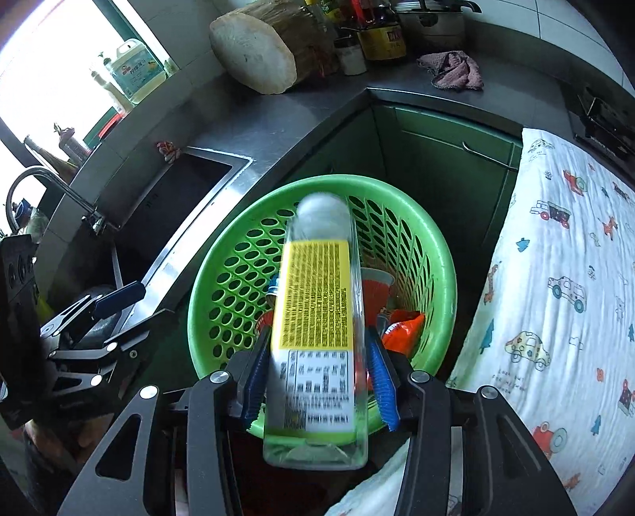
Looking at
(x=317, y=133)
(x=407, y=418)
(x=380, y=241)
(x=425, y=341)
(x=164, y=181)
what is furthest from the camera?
(x=164, y=181)

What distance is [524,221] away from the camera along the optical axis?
0.586ft

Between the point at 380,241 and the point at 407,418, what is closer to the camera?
the point at 407,418

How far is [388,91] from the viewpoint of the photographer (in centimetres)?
38.4

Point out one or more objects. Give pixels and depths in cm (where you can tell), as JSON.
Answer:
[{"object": "faucet", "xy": [73, 196]}, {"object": "yellow-green label", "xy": [318, 298], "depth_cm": 11.4}, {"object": "green perforated basket", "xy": [445, 255], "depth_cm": 17.7}, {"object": "orange wrapper", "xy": [401, 330], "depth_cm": 21.5}]

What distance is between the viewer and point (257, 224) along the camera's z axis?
29.5cm

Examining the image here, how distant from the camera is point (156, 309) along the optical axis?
12.50 inches

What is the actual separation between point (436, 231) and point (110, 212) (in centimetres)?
82.1

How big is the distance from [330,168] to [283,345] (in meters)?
0.43

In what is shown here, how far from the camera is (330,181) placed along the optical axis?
10.23 inches

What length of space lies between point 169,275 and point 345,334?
1.114ft

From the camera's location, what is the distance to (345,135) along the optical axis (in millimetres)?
443

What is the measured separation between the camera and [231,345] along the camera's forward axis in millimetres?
268

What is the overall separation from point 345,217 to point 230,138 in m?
0.48

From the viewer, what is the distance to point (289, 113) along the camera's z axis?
0.44m

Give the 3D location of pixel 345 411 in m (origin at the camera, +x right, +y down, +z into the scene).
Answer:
(0.011, 0.055, 0.084)

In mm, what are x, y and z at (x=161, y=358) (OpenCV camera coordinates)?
(-283, 161, 358)

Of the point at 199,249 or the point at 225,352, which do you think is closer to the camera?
the point at 225,352
